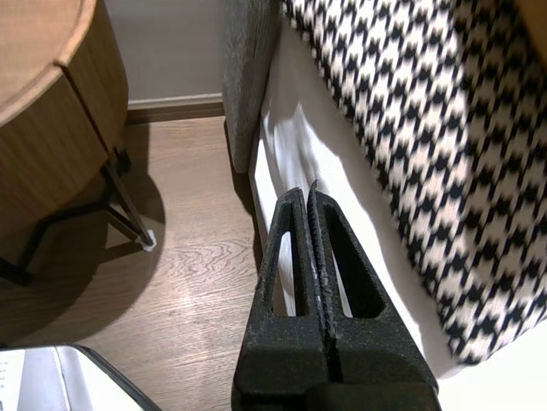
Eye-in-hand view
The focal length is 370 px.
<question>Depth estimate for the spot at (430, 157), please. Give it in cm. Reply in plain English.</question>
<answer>The z-distance from the camera to the spot at (430, 157) is 25.7 cm.</answer>
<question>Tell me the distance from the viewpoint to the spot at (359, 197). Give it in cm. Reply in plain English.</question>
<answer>Relative to the camera, the spot at (359, 197) sits at a depth of 33.8 cm.</answer>
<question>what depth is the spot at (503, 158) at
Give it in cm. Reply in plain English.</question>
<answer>From the viewpoint of this photo, the spot at (503, 158) is 24.0 cm away.</answer>
